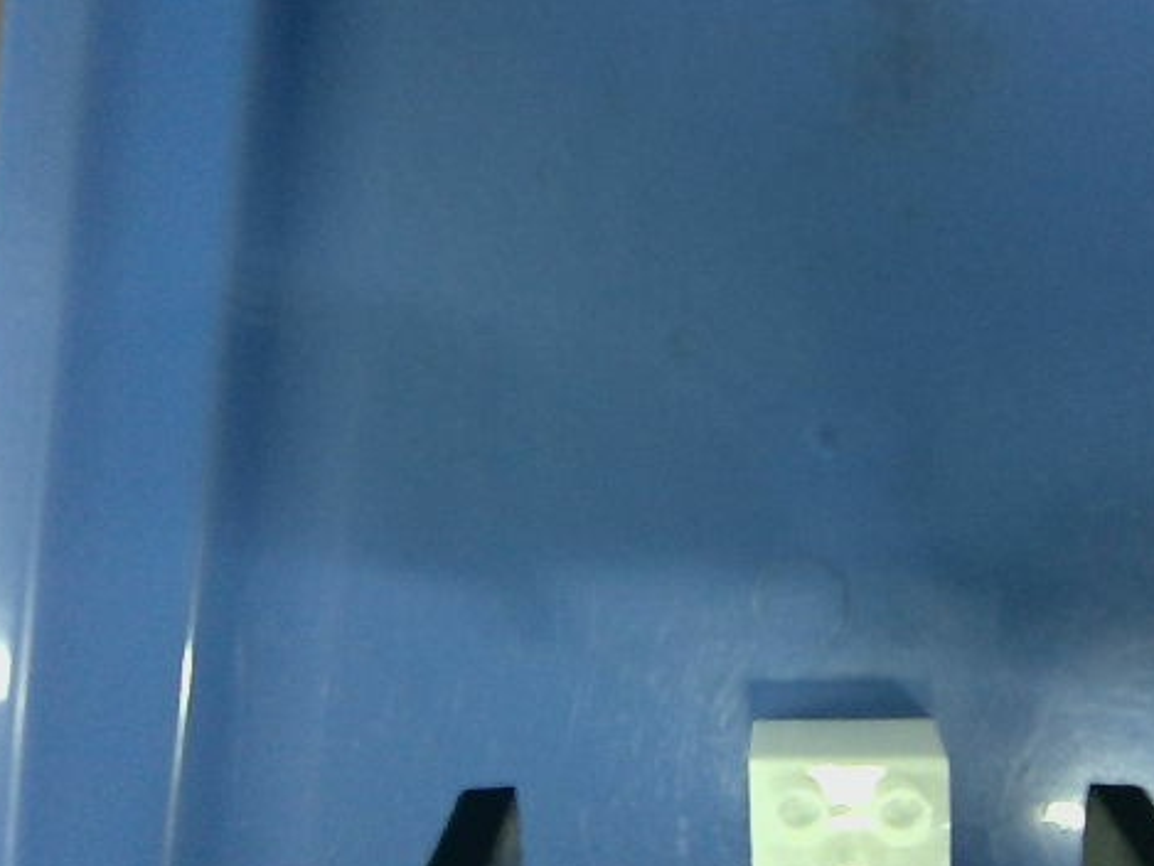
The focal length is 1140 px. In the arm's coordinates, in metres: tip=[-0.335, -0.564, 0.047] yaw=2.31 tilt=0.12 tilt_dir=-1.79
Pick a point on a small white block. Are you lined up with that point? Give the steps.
Small white block: pixel (850, 832)
Where the gripper would land: (808, 759)
Error right in the picture ≈ 0.007 m
Error up in the picture ≈ -0.013 m
Picture right, in the arm's axes = (cos(yaw), sin(yaw)) = (cos(2.31), sin(2.31)) = (-0.674, 0.739)
Picture up, in the arm's axes = (-sin(yaw), cos(yaw)) = (-0.739, -0.674)
Move = error right · picture right + error up · picture up = 0.007 · (-0.674, 0.739) + (-0.013) · (-0.739, -0.674) = (0.005, 0.014) m
Goal = tip + move = (-0.335, -0.564) + (0.005, 0.014) = (-0.330, -0.550) m
Distance to move = √(0.005² + 0.014²) = 0.015 m
Lined up (within 0.02 m)? 0.015 < 0.02, so yes
